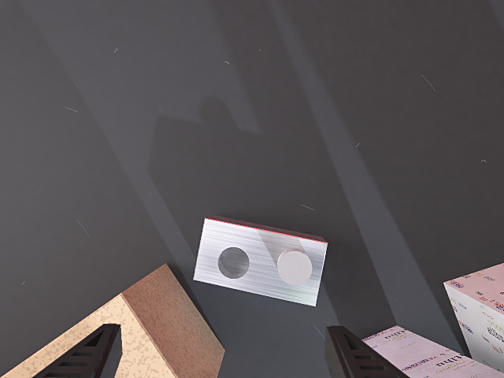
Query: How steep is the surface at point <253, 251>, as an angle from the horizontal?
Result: approximately 0°
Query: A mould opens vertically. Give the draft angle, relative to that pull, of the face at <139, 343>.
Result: approximately 90°
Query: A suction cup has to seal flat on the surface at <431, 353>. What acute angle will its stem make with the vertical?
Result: approximately 90°
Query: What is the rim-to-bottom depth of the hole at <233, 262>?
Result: approximately 1.6 cm
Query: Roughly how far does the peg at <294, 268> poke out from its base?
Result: approximately 1.3 cm
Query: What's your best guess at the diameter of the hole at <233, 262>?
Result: approximately 1.7 cm
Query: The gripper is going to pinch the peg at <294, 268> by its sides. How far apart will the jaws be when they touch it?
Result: approximately 1.7 cm
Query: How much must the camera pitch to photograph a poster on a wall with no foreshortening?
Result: approximately 87°
